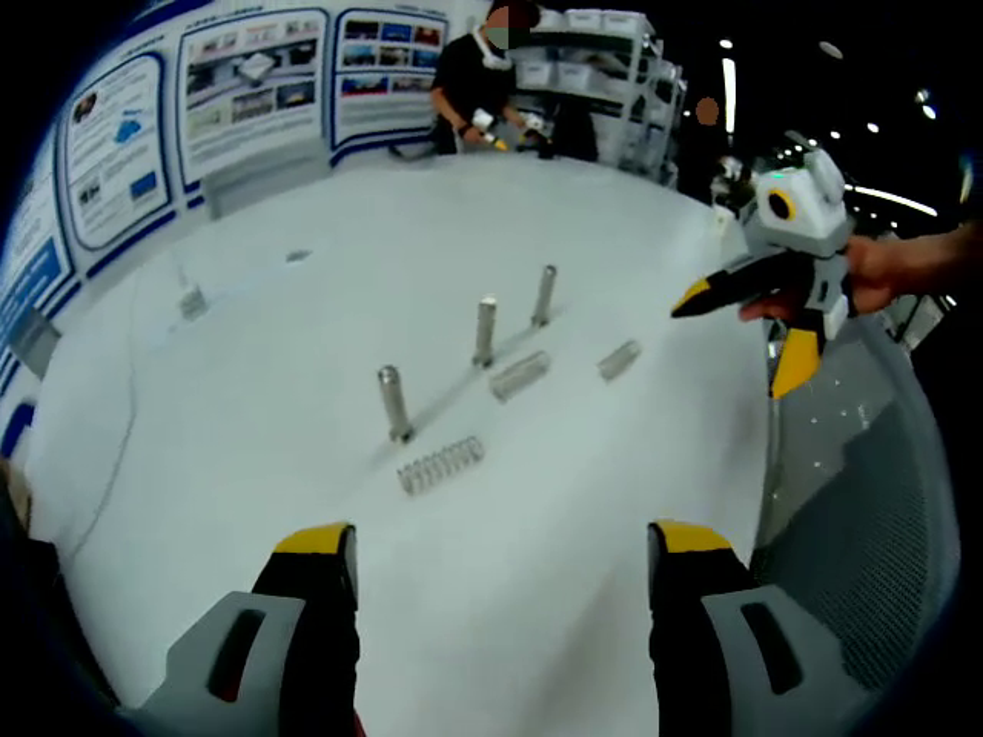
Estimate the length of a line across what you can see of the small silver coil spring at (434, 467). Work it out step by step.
True size ≈ 5.5 cm
Edge pixels: (401, 484), (481, 444)
Apparent size = √((481 − 401)² + (484 − 444)²) = 89 px
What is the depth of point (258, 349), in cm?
24.7
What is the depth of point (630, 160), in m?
2.402
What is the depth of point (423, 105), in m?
1.807
